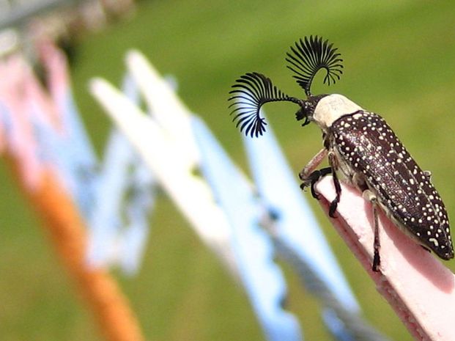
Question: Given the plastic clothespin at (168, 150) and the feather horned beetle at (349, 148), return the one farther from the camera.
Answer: plastic clothespin

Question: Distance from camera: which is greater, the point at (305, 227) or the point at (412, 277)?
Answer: point at (305, 227)

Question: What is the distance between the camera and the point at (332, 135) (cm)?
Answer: 12.2

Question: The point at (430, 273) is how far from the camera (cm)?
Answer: 12.4

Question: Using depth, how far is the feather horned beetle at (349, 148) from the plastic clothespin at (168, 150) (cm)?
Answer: 14.5

